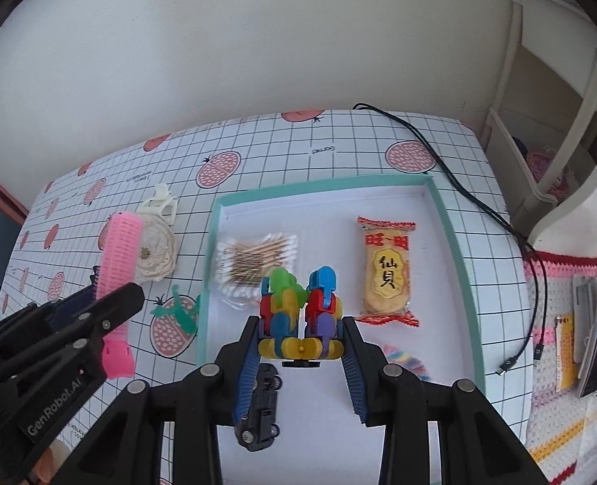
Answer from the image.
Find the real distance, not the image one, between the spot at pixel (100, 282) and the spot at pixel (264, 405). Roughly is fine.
6 inches
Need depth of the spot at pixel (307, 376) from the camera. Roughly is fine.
7 inches
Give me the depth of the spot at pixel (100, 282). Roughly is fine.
5 inches
